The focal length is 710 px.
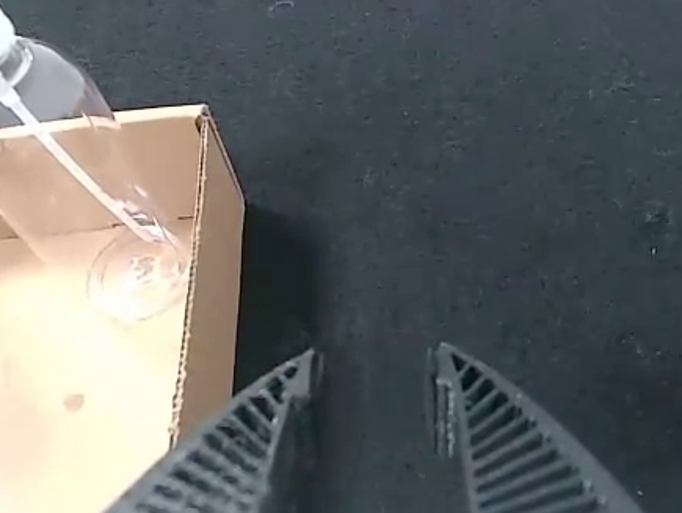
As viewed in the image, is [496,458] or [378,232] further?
[378,232]

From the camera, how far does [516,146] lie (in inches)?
11.22

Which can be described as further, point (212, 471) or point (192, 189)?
point (192, 189)

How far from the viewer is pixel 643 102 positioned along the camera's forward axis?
0.933 ft

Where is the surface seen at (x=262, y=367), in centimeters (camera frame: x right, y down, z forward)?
(-2.8, 4.0, 25.6)

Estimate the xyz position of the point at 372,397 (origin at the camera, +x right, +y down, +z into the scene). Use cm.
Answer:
(1.1, 4.9, 24.5)

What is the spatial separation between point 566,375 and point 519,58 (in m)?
0.145

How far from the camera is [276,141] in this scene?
0.307 m

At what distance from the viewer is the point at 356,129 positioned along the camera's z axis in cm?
30.3

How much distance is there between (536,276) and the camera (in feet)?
0.839

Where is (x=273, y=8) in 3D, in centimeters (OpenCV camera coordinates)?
(-3.2, -12.0, 34.8)

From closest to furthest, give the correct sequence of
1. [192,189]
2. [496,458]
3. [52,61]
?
[496,458]
[52,61]
[192,189]

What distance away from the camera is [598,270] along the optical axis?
0.830 feet

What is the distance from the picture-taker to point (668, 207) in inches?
10.25

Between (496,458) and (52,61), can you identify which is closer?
(496,458)

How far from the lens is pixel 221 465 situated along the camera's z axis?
0.339ft

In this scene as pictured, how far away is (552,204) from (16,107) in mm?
183

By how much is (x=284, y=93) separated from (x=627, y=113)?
14.7 cm

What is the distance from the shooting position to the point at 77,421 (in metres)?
0.258

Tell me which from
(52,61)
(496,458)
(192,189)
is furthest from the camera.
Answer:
(192,189)

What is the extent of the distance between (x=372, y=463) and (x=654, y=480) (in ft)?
0.292

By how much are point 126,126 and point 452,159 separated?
4.90 inches
